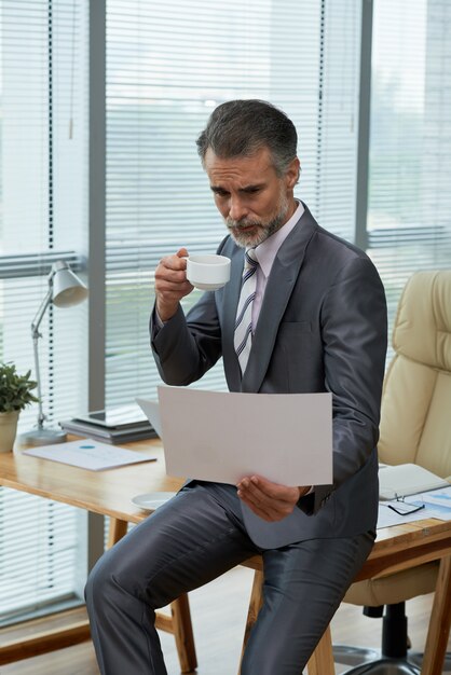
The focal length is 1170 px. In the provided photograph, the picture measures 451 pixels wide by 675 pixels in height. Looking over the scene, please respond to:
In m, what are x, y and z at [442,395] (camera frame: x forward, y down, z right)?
(3.19, 0.16, 0.59)

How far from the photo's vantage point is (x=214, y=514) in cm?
231

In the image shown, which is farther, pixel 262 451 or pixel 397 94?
pixel 397 94

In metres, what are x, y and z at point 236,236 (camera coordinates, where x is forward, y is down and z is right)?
(2.31, -0.20, 0.02)

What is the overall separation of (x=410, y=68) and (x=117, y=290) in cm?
158

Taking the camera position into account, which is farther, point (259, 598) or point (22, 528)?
point (22, 528)

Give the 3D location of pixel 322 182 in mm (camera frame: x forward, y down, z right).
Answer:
(4312, -570, 356)

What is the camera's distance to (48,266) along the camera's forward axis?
3.57 metres

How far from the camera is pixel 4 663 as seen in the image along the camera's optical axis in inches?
122

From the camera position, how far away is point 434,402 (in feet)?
10.5

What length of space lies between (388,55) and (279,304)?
242 centimetres

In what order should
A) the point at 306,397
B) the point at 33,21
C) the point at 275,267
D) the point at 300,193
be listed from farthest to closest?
1. the point at 300,193
2. the point at 33,21
3. the point at 275,267
4. the point at 306,397

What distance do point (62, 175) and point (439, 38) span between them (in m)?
1.80

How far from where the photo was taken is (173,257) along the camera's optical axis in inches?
89.3

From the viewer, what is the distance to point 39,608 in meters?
3.71

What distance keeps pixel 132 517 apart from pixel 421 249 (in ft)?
8.44

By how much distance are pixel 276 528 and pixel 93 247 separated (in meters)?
1.63

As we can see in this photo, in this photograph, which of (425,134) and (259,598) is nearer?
(259,598)

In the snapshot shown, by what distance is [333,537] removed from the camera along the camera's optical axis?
2209 millimetres

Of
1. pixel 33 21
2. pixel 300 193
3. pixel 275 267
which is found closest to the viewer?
pixel 275 267

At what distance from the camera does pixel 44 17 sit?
344 cm

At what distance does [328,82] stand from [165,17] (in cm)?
78

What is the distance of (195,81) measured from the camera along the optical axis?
3840mm
